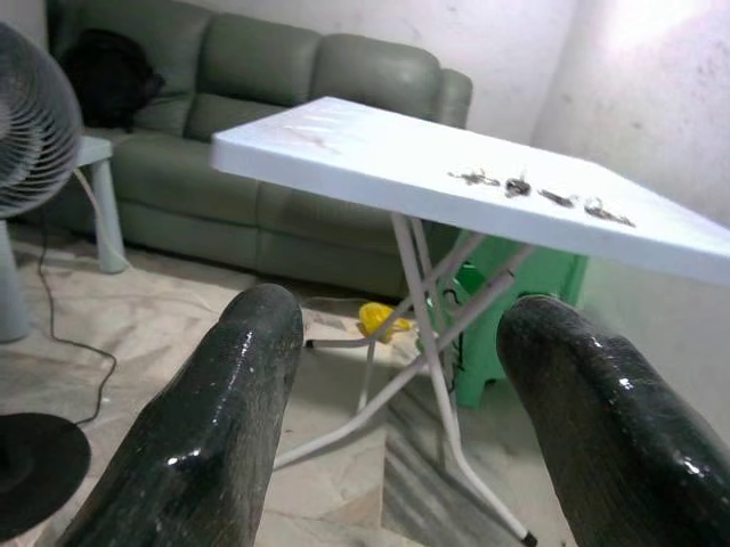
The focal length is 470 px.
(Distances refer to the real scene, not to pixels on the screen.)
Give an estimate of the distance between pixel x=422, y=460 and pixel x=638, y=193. about 742 mm
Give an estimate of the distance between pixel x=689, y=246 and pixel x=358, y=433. about 808 mm
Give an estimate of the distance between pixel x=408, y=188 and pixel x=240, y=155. about 220 mm
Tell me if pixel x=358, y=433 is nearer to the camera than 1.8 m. yes
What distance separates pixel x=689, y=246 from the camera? about 593 mm
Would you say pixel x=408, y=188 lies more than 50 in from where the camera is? no
